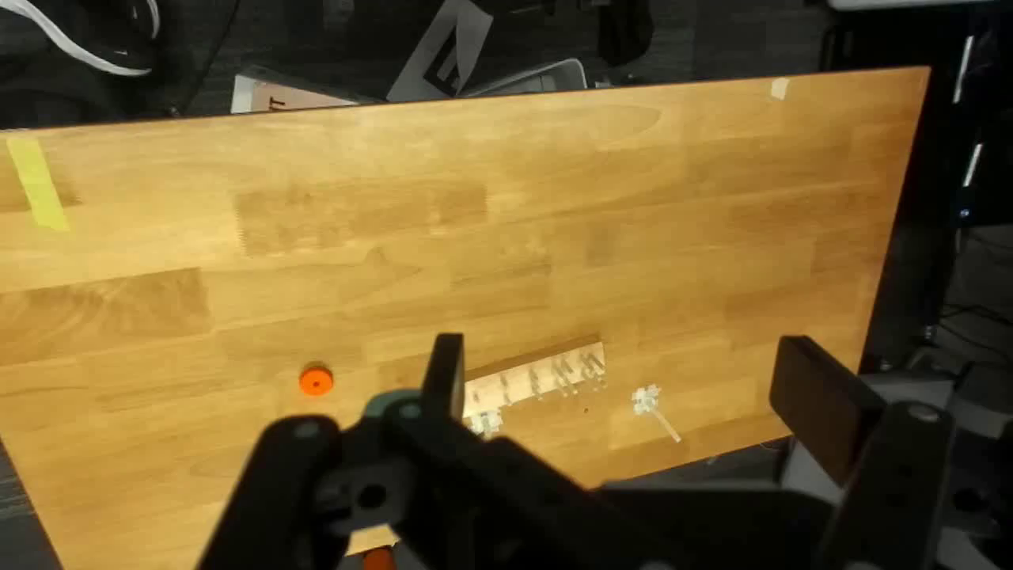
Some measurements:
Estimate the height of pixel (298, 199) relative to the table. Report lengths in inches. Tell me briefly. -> Relative to the table, the height of pixel (298, 199) is 0.0 inches.
